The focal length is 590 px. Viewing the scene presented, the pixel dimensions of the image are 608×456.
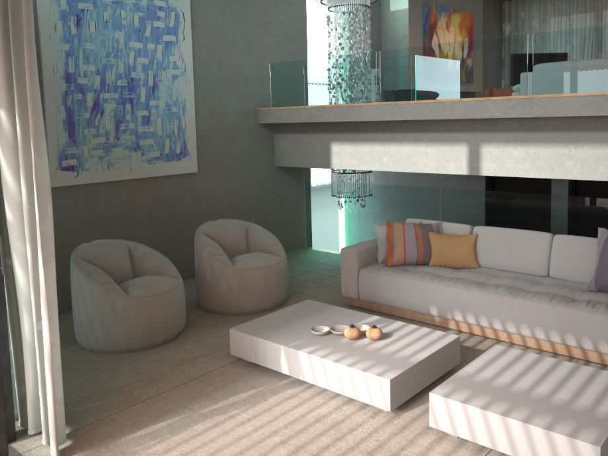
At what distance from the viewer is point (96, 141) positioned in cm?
580

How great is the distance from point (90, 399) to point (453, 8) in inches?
342

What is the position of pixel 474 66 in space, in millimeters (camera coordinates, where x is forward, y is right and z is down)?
(5616, 1670, -1585)

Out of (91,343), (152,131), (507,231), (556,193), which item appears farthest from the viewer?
(556,193)

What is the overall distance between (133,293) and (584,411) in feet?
10.8

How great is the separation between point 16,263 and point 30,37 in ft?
4.12

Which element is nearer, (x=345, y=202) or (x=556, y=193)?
(x=556, y=193)

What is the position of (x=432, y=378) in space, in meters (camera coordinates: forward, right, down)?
(3.97, 0.85, 0.99)

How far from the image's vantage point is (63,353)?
4.80 metres

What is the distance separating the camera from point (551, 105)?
5.00 metres

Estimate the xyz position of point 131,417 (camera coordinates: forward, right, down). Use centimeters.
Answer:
(376, -107, 116)

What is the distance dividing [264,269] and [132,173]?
180 centimetres

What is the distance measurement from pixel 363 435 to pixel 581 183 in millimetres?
4882

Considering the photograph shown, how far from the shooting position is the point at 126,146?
605 centimetres

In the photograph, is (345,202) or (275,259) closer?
(275,259)

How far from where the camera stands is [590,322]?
4.22 m

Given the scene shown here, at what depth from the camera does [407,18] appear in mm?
8917

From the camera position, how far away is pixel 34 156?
119 inches

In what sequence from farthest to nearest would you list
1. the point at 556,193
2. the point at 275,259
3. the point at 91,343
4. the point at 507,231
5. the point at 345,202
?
the point at 345,202 > the point at 556,193 > the point at 275,259 > the point at 507,231 > the point at 91,343

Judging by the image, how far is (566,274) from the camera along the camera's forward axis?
4.96 m

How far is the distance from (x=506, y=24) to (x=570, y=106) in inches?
337

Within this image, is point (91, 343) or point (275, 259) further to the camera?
point (275, 259)

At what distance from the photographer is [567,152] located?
5264mm
